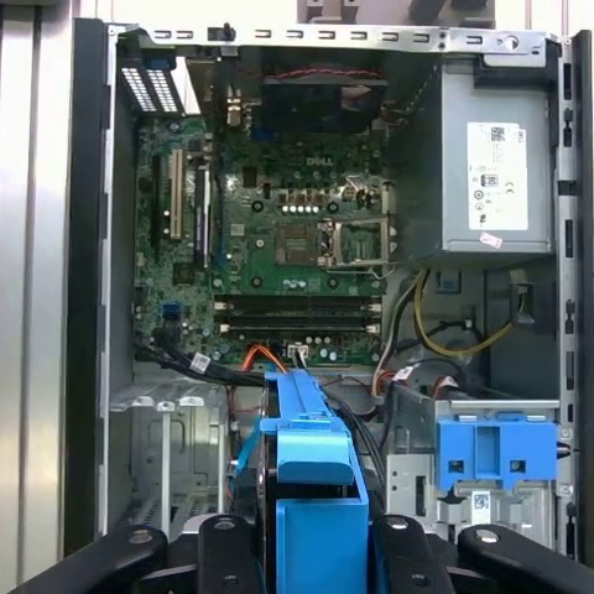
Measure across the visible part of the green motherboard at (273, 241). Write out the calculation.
Actual size ≈ 24.4 cm
Edges: (138, 238), (389, 245)
Size in pixels = √((389 - 138)² + (245 - 238)²) = 251 px
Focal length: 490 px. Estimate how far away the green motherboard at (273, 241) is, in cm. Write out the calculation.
Depth = focal length × actual size / size in pixels = 490 × 24.4 / 251 = 47.6 cm
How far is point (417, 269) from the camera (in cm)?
47.1
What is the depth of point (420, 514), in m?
0.338
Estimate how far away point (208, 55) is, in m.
0.353
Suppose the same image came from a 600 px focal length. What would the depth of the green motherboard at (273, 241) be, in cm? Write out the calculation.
Depth = focal length × actual size / size in pixels = 600 × 24.4 / 251 = 58.3 cm
